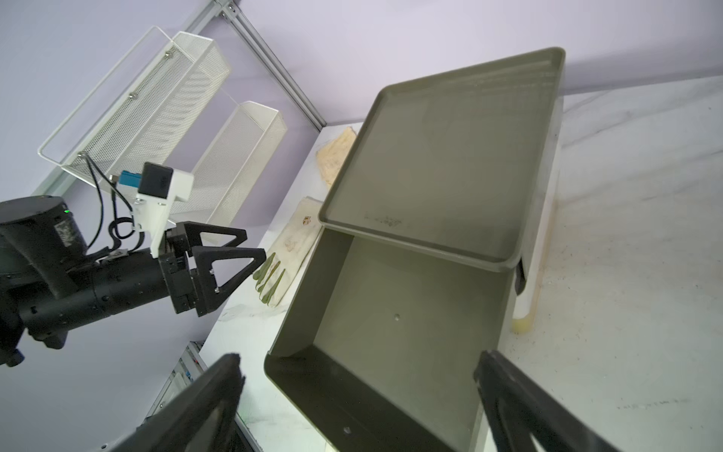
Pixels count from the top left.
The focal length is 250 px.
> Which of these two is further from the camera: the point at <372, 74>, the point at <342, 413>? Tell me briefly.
I think the point at <372, 74>.
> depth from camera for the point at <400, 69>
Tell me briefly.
Roughly 571 mm.
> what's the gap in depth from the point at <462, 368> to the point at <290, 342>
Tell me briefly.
Around 70 mm, I think.
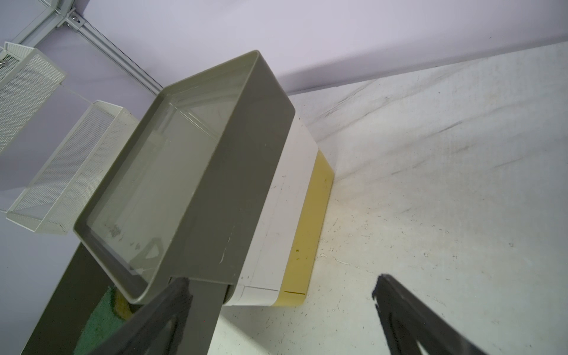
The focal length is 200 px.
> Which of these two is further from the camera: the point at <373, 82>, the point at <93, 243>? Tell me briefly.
I think the point at <373, 82>.
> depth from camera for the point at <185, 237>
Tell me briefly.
Roughly 126 mm.
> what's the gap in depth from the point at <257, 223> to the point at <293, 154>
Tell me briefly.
Around 42 mm, I think.
